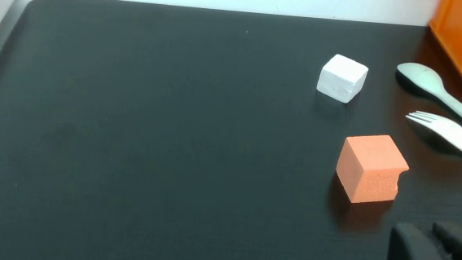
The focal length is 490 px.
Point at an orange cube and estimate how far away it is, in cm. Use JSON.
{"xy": [371, 164], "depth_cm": 36.0}
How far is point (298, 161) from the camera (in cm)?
40.9
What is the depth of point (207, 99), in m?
0.462
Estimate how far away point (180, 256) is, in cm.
32.6
